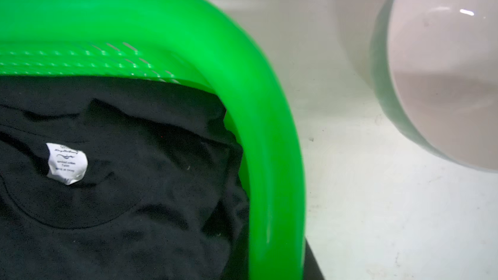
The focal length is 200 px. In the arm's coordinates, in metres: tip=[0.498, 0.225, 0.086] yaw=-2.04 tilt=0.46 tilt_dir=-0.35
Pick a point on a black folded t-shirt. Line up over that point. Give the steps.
Black folded t-shirt: at (109, 222)
Going straight down, the gripper lands at: (276, 186)
Error right in the image ≈ -0.114 m
Error up in the image ≈ -0.016 m
Image right, in the arm's axes = (cos(yaw), sin(yaw)) = (cos(-2.04), sin(-2.04)) = (-0.452, -0.892)
Image up, in the arm's axes = (-sin(yaw), cos(yaw)) = (0.892, -0.452)
Move = error right × image right + error up × image up = -0.114 × (-0.452, -0.892) + (-0.016) × (0.892, -0.452) = (0.037, 0.109) m
Target = tip + move = (0.498, 0.225) + (0.037, 0.109) = (0.535, 0.334) m
Length of the move = √(0.037² + 0.109²) = 0.115 m
Lined up before moving (within 0.02 m)? 0.115 ≥ 0.02, so no
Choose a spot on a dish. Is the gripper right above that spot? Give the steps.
Dish: at (478, 69)
Going straight down, the gripper lands at: (276, 186)
Error right in the image ≈ 0.140 m
Error up in the image ≈ 0.086 m
Image right, in the arm's axes = (cos(yaw), sin(yaw)) = (cos(-2.04), sin(-2.04)) = (-0.452, -0.892)
Image up, in the arm's axes = (-sin(yaw), cos(yaw)) = (0.892, -0.452)
Move = error right × image right + error up × image up = 0.140 × (-0.452, -0.892) + 0.086 × (0.892, -0.452) = (0.013, -0.164) m
Target = tip + move = (0.498, 0.225) + (0.013, -0.164) = (0.511, 0.061) m
Length of the move = √(0.013² + (-0.164)²) = 0.165 m
Lined up (within 0.02 m)? 0.165 ≥ 0.02, so no
